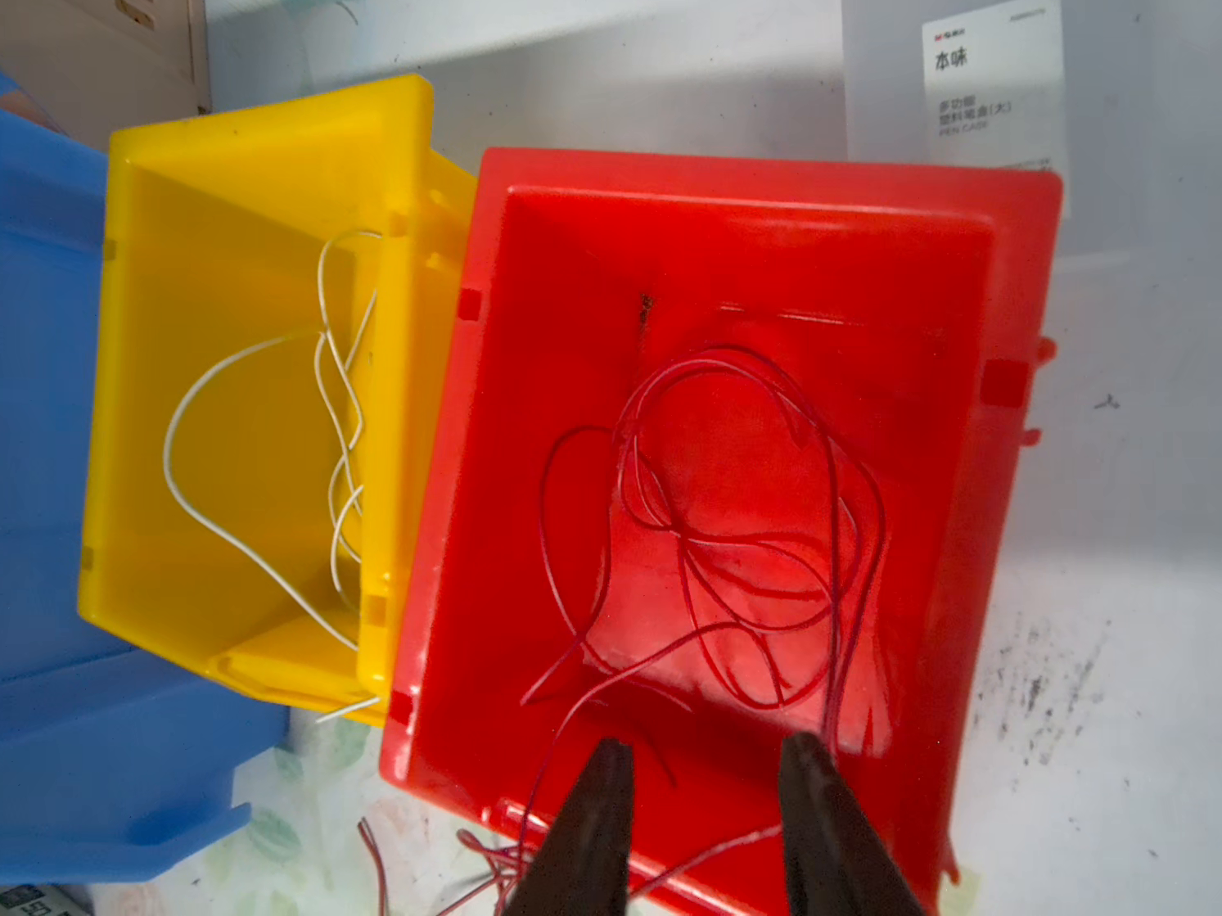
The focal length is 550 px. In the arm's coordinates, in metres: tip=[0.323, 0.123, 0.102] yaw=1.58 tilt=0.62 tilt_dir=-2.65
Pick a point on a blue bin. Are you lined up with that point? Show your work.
Blue bin: pixel (70, 750)
Spot straight below the gripper: (781, 632)
Error right in the picture ≈ -0.209 m
Error up in the picture ≈ -0.034 m
Picture right, in the arm's axes = (cos(yaw), sin(yaw)) = (cos(1.58), sin(1.58)) = (-0.009, 1.000)
Picture up, in the arm's axes = (-sin(yaw), cos(yaw)) = (-1.000, -0.009)
Move = error right × picture right + error up × picture up = -0.209 × (-0.009, 1.000) + (-0.034) × (-1.000, -0.009) = (0.036, -0.209) m
Target = tip + move = (0.323, 0.123) + (0.036, -0.209) = (0.359, -0.086) m
Distance to move = √(0.036² + (-0.209)²) = 0.212 m
Lined up (within 0.02 m)? 0.212 ≥ 0.02, so no
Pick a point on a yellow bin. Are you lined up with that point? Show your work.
Yellow bin: pixel (234, 194)
Spot straight below the gripper: (781, 632)
Error right in the picture ≈ -0.174 m
Error up in the picture ≈ 0.134 m
Picture right, in the arm's axes = (cos(yaw), sin(yaw)) = (cos(1.58), sin(1.58)) = (-0.009, 1.000)
Picture up, in the arm's axes = (-sin(yaw), cos(yaw)) = (-1.000, -0.009)
Move = error right × picture right + error up × picture up = -0.174 × (-0.009, 1.000) + 0.134 × (-1.000, -0.009) = (-0.132, -0.175) m
Target = tip + move = (0.323, 0.123) + (-0.132, -0.175) = (0.191, -0.052) m
Distance to move = √((-0.132)² + (-0.175)²) = 0.219 m
Lined up (within 0.02 m)? 0.219 ≥ 0.02, so no
